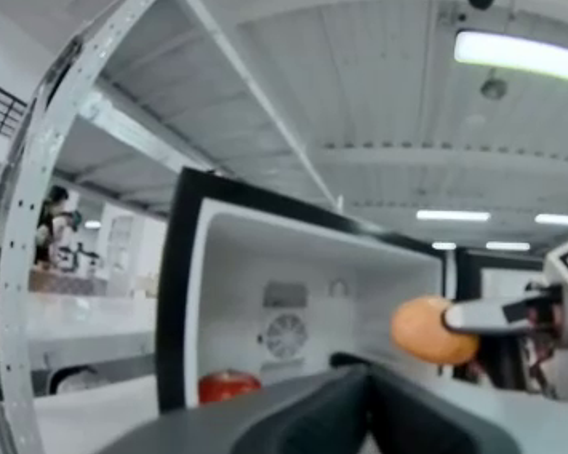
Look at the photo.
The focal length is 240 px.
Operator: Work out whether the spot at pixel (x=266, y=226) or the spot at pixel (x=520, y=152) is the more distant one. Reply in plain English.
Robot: Looks like the spot at pixel (x=520, y=152).
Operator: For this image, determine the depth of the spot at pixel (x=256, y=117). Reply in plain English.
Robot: Around 1.02 m.
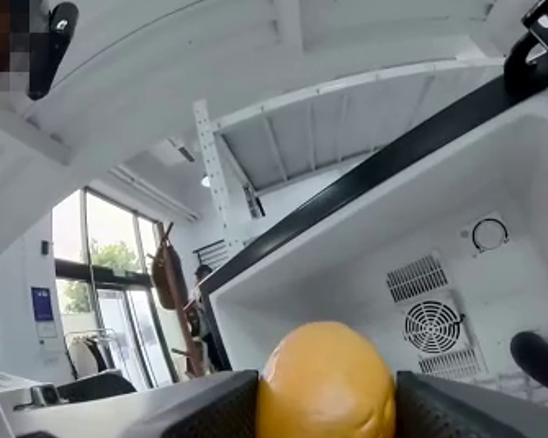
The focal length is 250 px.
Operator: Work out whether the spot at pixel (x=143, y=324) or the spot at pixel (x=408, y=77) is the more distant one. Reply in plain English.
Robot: Looks like the spot at pixel (x=143, y=324).
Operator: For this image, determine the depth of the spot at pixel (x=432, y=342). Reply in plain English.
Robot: Around 0.27 m.
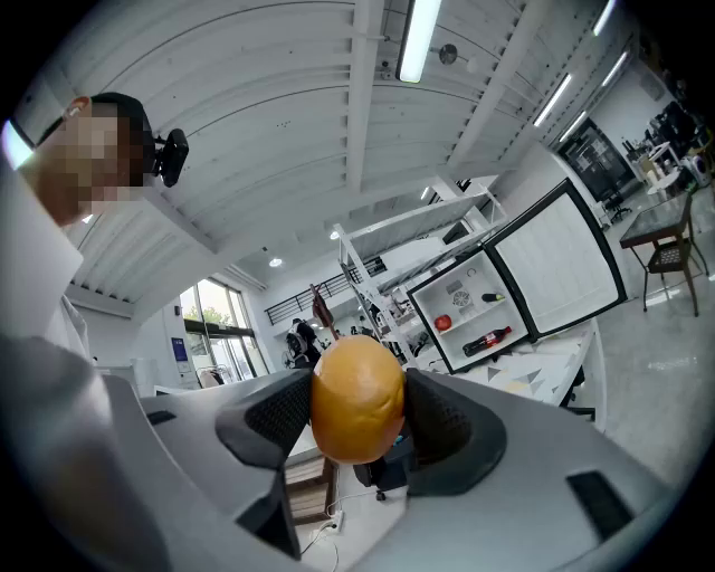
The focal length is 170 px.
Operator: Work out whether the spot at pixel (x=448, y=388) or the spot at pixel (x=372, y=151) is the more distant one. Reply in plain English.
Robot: Looks like the spot at pixel (x=372, y=151).
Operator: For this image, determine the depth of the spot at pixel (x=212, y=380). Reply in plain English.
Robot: Around 2.22 m.
